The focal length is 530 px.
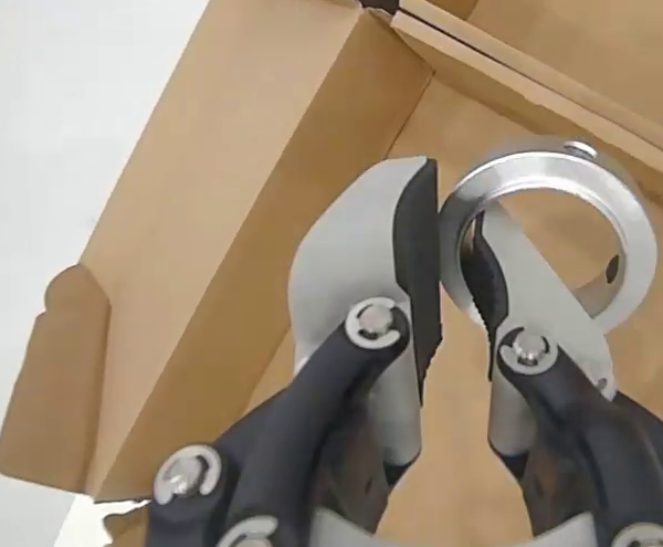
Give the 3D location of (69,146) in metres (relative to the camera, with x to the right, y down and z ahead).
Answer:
(-0.645, -0.318, 1.430)

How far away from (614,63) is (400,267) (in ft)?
0.71

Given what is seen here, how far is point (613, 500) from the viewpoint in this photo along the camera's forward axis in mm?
61

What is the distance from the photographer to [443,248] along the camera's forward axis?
11.8 cm

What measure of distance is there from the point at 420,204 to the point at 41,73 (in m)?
1.63

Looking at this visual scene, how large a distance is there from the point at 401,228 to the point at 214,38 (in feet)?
1.29

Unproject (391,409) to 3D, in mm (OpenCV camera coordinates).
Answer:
(10, 22, 89)

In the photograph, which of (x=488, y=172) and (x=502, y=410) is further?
(x=488, y=172)

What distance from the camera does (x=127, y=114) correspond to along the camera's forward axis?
1339 mm

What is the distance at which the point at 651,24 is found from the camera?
0.741 ft

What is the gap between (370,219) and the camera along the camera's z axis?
0.328 feet

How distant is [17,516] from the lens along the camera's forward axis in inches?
62.73

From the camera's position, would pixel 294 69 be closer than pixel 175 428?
Yes

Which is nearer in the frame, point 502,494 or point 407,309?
point 407,309

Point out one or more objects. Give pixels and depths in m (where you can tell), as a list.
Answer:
- doubled cardboard wall (623, 119): 0.181 m
- held ring collar (534, 164)

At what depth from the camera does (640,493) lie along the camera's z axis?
6.2cm

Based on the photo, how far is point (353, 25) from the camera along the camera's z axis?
238 mm

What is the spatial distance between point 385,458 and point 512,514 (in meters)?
0.22
